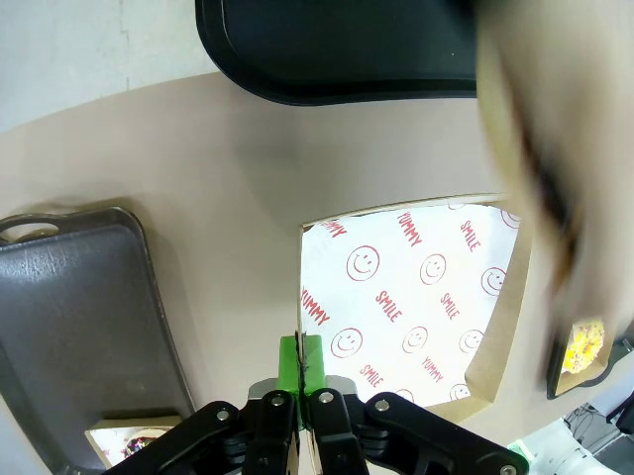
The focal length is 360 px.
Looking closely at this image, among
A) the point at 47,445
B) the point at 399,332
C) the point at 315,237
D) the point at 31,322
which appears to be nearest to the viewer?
the point at 315,237

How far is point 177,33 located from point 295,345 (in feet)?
0.987

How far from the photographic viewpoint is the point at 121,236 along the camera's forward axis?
0.311 meters

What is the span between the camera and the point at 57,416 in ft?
1.135

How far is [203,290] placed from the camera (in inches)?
13.47

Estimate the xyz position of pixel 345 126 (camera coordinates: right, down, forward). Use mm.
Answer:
(33, -112, 325)

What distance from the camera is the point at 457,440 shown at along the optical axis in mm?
78

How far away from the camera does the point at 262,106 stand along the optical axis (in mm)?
309

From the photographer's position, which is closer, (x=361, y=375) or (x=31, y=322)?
(x=361, y=375)

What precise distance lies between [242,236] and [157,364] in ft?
0.555

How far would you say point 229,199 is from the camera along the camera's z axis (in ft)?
1.066

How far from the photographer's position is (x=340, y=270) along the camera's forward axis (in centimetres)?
15.8

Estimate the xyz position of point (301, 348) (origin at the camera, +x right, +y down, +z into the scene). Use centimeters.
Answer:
(-0.3, 4.0, 13.3)

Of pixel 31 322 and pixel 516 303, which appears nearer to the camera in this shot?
pixel 516 303

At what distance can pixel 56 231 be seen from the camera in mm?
298

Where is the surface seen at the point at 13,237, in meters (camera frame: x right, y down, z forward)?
(-0.318, -0.008, 0.291)

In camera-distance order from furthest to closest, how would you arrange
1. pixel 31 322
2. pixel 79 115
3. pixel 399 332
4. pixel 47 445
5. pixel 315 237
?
1. pixel 47 445
2. pixel 31 322
3. pixel 79 115
4. pixel 399 332
5. pixel 315 237

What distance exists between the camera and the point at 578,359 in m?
0.418

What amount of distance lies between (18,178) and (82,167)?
0.085 meters

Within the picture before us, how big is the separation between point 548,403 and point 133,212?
26.88 inches

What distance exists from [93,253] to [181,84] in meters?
0.184

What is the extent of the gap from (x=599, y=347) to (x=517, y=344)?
17.3 centimetres

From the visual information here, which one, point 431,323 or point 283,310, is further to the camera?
point 283,310
